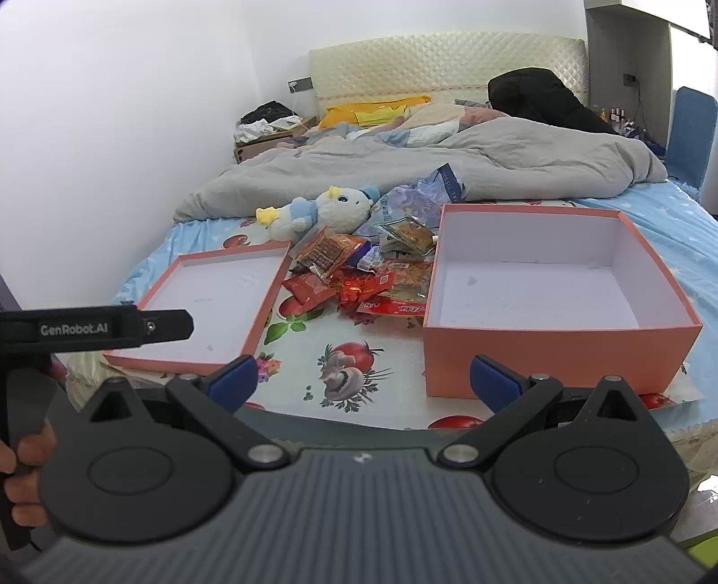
Which of point x=311, y=311 and point x=571, y=89 is at the greater distance from the camera? -> Point x=571, y=89
I need the actual distance from point x=172, y=172 to point x=311, y=311, not the on-screen one. Measure in millimetres. -> Roughly 1329 mm
Is it point x=201, y=423 or point x=453, y=68 that's closer to the camera? -> Point x=201, y=423
How far away from the viewer does point x=573, y=212 sit? Measure in millimetres. -> Roughly 477 mm
Can you estimate how far point x=201, y=423 is from point x=573, y=212? Measure in millimetres. -> Roughly 588 mm
depth check: point x=601, y=188 vs point x=172, y=172, which is farther -> Point x=172, y=172
